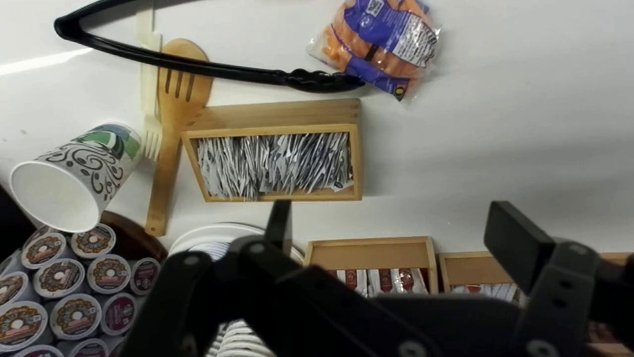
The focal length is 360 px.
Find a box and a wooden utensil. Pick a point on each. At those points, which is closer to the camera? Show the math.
Box: pixel (375, 253), depth: about 48.0 cm
Wooden utensil: pixel (184, 87), depth: about 38.8 cm
Comparison: 38.8 < 48.0
Closer: wooden utensil
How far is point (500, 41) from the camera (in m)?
0.330
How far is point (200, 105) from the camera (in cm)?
40.1
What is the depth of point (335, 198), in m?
0.384
